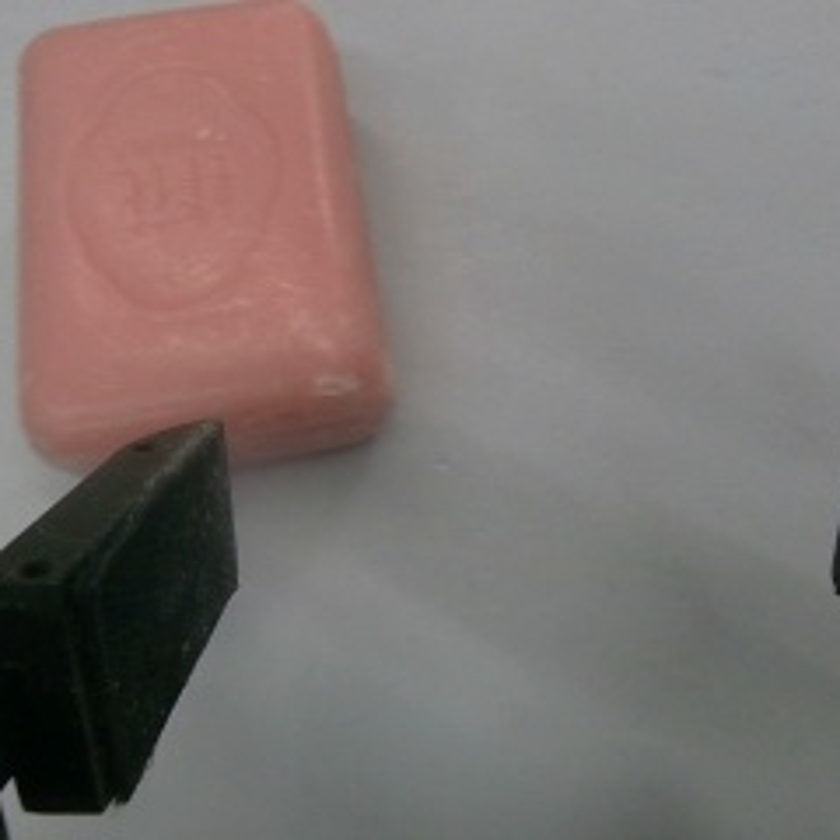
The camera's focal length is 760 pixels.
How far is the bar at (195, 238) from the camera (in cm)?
11.0
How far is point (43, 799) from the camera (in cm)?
6.5
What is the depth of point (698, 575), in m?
0.121
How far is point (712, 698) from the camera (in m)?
0.116
